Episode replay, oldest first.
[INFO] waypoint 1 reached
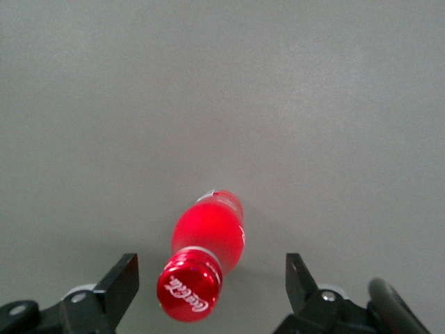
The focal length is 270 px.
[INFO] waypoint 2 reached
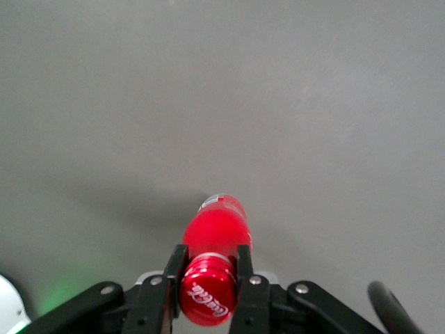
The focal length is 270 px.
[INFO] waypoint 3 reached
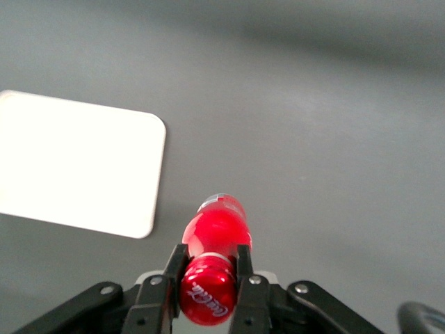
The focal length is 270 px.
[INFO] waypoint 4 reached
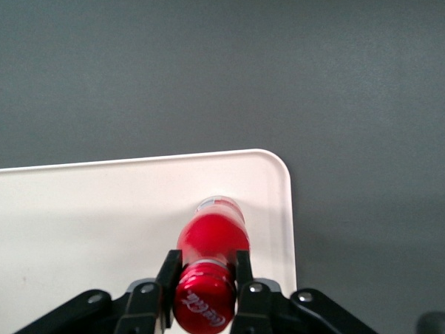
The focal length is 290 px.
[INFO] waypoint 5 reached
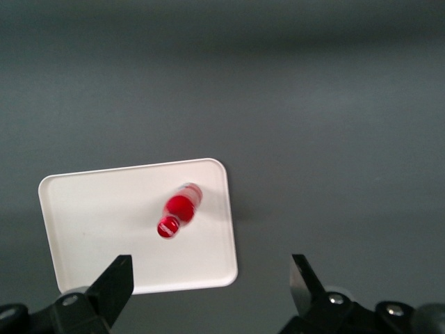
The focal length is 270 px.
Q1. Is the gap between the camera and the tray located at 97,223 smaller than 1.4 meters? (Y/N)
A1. Y

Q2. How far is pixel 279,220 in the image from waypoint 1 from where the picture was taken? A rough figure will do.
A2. Somewhere near 0.30 meters.

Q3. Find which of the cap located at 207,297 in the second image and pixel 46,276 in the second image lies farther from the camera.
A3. Pixel 46,276 in the second image, I'd say.

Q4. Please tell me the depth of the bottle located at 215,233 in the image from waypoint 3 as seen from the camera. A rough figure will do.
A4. Looks like 0.16 meters.

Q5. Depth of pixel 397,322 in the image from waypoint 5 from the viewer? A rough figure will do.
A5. Roughly 0.08 meters.

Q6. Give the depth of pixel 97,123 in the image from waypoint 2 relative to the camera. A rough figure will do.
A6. Estimated at 0.40 meters.

